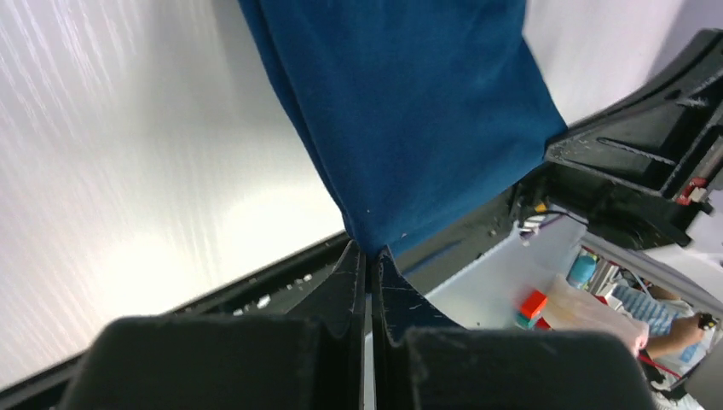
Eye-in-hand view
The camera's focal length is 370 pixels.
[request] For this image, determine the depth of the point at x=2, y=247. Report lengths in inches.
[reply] 5.7 inches.
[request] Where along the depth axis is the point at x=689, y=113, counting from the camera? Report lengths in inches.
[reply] 9.1 inches.
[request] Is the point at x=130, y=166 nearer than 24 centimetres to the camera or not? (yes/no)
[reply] Yes.
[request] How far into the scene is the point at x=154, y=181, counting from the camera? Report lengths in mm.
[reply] 170 millimetres.
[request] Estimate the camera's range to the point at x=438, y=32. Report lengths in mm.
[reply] 208 millimetres.
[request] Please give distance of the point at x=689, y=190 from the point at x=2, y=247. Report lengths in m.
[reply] 0.369 metres.
